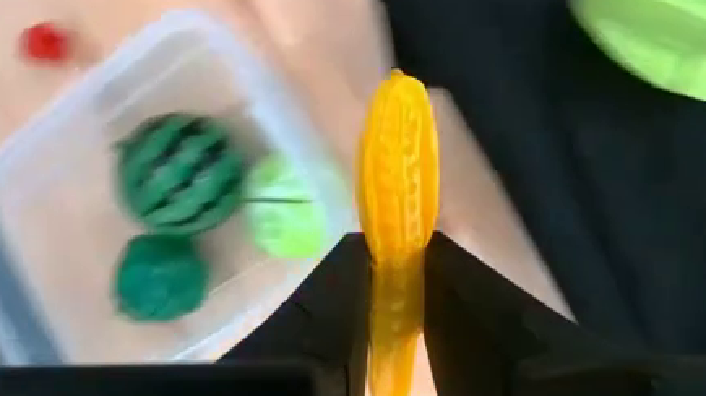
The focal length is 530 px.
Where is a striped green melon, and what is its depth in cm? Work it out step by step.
Position in the image: (182, 166)
Edge pixels: (119, 173), (242, 173)
Apparent span = 242 - 119 = 123 px
True span ~ 5.5 cm
Distance from the camera = focal length * true span / apparent span = 530 * 5.5 / 123 = 23.7 cm
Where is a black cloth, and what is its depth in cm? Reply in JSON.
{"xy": [687, 197], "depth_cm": 21.8}
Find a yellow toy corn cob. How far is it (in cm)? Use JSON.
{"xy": [398, 179], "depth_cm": 9.7}
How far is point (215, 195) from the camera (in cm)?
23.6
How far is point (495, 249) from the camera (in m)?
0.253
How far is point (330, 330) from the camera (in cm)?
6.6
